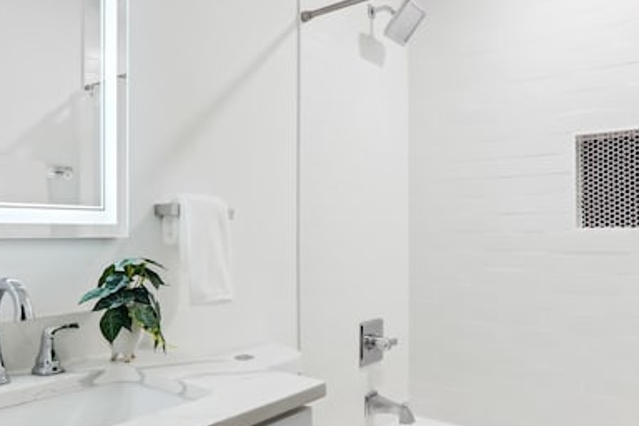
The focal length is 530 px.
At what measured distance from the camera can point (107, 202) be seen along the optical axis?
1.22 meters

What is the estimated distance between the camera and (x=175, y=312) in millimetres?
1387

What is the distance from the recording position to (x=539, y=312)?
2176 millimetres

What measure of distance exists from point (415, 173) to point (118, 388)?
179 cm

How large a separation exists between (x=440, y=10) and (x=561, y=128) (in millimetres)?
782

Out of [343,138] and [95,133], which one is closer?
[95,133]

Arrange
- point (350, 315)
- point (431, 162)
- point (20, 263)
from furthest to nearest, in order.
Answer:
point (431, 162), point (350, 315), point (20, 263)

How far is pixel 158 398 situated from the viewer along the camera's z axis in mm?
995

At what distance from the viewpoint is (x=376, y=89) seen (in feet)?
7.64

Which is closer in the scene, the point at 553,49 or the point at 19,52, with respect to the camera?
the point at 19,52

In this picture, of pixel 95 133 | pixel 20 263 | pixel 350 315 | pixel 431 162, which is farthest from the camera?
pixel 431 162

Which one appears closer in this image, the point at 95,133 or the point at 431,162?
the point at 95,133

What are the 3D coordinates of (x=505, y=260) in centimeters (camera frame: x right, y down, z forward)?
(78, 20, 226)

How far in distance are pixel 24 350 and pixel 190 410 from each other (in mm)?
439

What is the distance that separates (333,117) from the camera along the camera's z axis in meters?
2.06

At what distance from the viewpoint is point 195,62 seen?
1.49 meters

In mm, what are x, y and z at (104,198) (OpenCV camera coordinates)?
(-505, -32, 1224)

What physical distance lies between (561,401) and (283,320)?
1199 millimetres

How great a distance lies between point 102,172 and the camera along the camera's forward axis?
124 cm

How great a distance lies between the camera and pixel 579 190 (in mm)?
2135

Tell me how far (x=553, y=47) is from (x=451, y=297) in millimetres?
1106

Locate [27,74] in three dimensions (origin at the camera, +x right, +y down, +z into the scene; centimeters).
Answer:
(-62, -29, 112)

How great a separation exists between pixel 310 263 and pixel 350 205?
0.35 m
